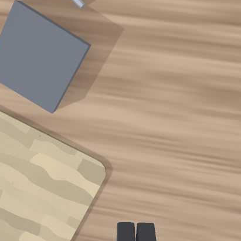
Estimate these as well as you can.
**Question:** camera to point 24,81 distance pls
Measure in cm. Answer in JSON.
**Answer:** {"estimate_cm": 18.9}

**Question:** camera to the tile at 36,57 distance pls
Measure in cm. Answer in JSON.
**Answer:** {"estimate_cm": 18.3}

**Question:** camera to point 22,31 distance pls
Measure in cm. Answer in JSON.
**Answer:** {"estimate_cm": 17.9}

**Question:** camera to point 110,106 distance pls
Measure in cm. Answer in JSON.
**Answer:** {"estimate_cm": 19.5}

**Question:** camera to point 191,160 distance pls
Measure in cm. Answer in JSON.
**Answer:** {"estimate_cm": 20.0}

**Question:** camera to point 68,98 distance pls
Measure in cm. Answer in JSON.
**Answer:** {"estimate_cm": 19.7}

